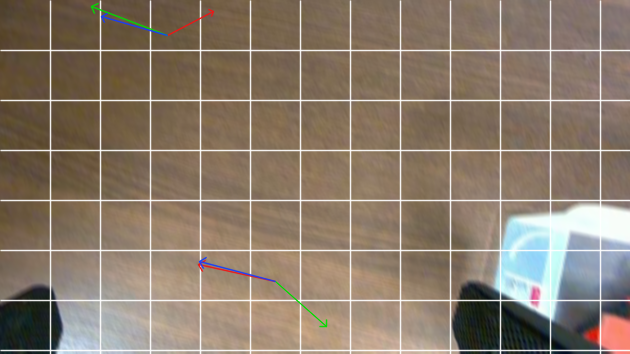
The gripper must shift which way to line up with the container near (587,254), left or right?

Right.

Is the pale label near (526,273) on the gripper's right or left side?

Right.

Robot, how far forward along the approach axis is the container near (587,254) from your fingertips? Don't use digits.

Twenty-one centimetres.

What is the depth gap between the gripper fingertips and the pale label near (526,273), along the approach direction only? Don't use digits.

Sixteen centimetres.

